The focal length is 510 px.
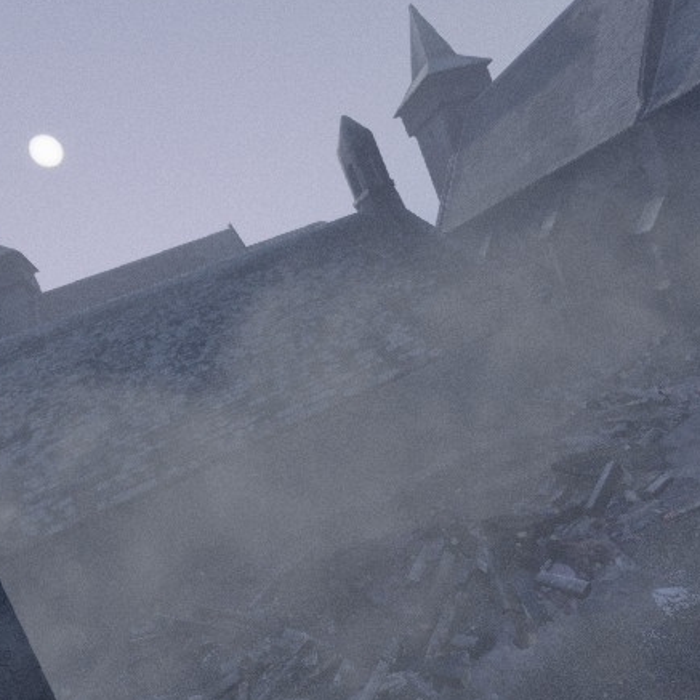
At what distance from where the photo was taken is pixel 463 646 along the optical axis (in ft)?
23.3

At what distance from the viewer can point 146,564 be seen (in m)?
13.2

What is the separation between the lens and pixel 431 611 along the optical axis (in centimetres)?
783

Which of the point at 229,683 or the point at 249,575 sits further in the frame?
the point at 249,575

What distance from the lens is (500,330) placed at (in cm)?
1690

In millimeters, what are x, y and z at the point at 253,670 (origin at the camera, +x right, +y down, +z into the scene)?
(-1513, 5011, 7844)

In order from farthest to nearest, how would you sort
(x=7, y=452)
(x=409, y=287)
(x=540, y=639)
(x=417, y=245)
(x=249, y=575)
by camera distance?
1. (x=417, y=245)
2. (x=409, y=287)
3. (x=7, y=452)
4. (x=249, y=575)
5. (x=540, y=639)

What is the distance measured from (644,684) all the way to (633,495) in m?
4.19

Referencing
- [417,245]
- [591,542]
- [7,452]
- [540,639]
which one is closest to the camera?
[540,639]

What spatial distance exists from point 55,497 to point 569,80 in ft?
75.2

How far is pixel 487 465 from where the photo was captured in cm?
1205

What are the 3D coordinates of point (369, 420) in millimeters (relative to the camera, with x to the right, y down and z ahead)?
(553, 2140, 15430)

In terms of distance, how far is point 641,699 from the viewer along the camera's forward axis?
5.13 m

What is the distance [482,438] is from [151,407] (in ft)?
32.8

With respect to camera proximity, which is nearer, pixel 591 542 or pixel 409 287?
pixel 591 542

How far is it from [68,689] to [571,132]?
22534mm

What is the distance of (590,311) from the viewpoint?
20632 millimetres

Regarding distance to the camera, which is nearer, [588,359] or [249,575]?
[249,575]

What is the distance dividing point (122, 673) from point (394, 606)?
602cm

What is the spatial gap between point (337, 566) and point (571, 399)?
8.22 meters

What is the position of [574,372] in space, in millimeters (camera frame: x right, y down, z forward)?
(7513, 775, 17481)

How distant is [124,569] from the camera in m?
13.0

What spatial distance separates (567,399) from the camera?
14.3 m
